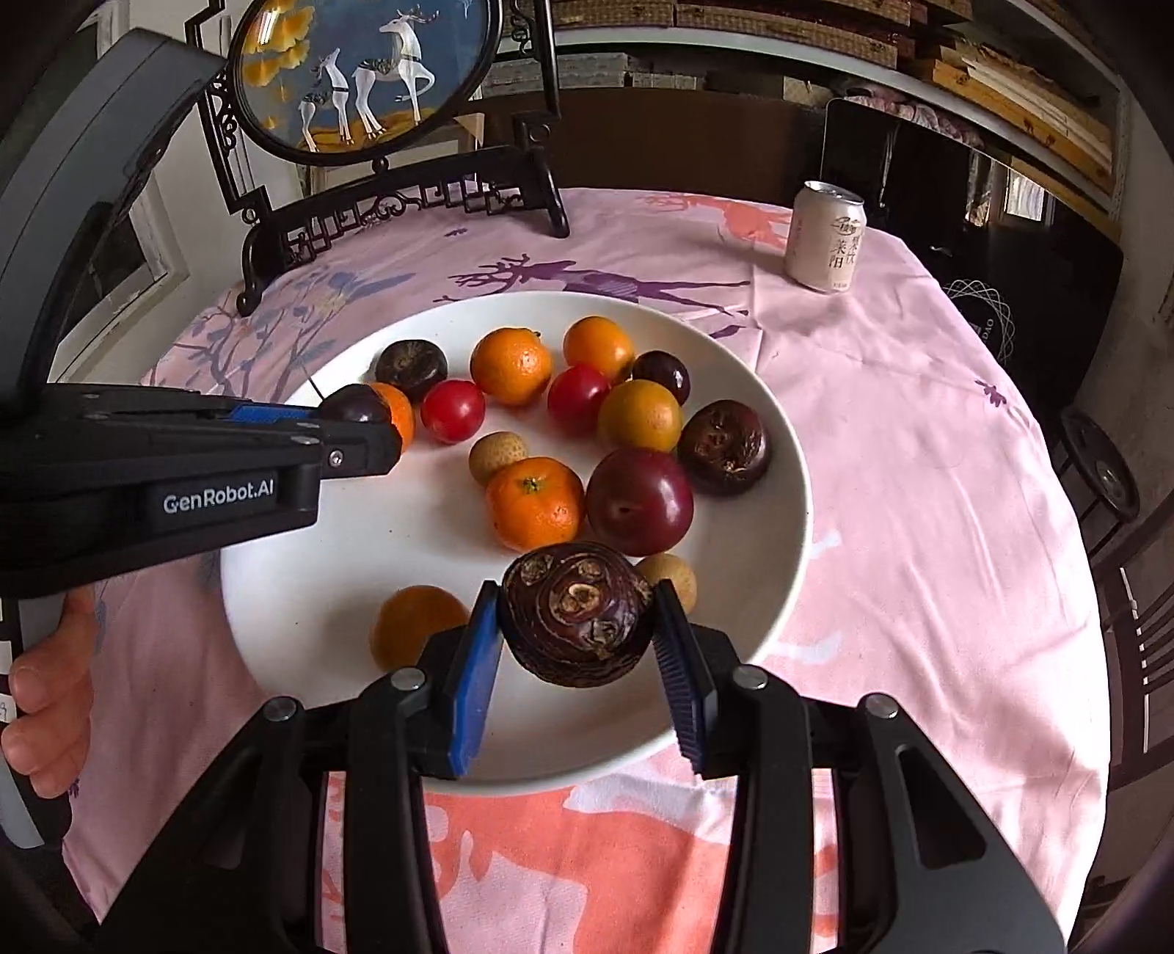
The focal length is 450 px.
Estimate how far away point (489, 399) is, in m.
0.233
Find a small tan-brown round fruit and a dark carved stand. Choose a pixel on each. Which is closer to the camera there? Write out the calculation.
Small tan-brown round fruit: pixel (503, 448), depth ≈ 18.5 cm
Dark carved stand: pixel (491, 180), depth ≈ 41.4 cm
Comparison: 18.5 < 41.4
Closer: small tan-brown round fruit
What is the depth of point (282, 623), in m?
0.146
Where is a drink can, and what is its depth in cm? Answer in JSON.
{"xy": [829, 220], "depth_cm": 27.3}
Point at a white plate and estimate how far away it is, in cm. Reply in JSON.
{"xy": [303, 594], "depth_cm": 16.3}
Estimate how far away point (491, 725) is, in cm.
13.1
